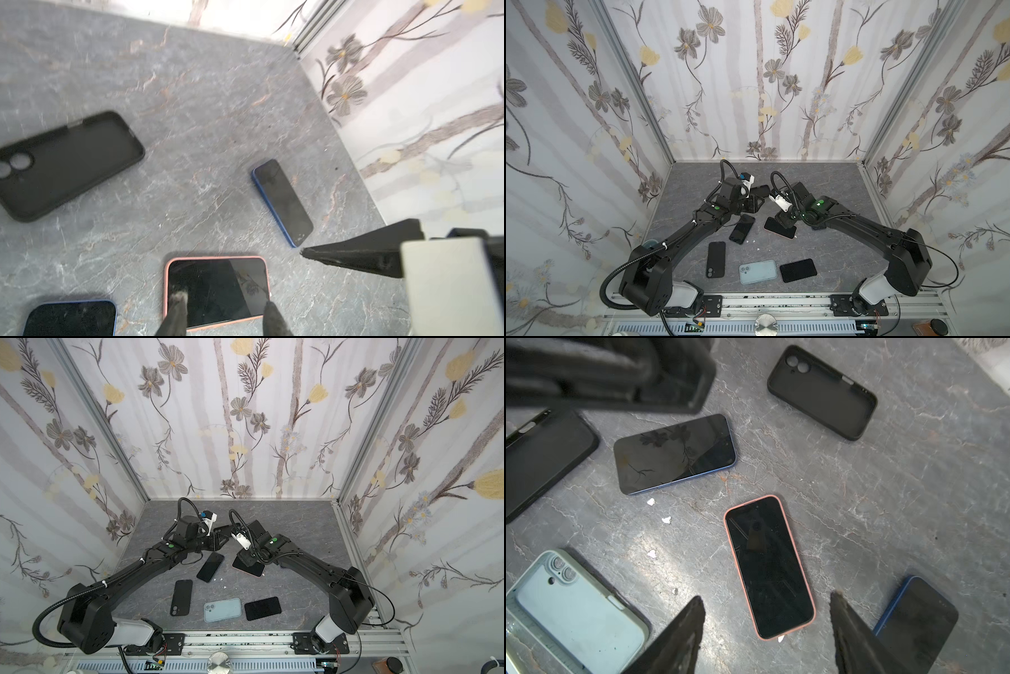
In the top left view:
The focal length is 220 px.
Figure out whether the blue phone at (283, 200) lies left or right of the hand.
Answer: right
Could you estimate how far the cased phone at (217, 290) is from the fingertips of the gripper? Measure in inches. Number only.
Answer: 7.8
How far must the end effector move forward until its tips are level with the blue phone at (283, 200)? Measure in inches. Number only.
Answer: 11.0
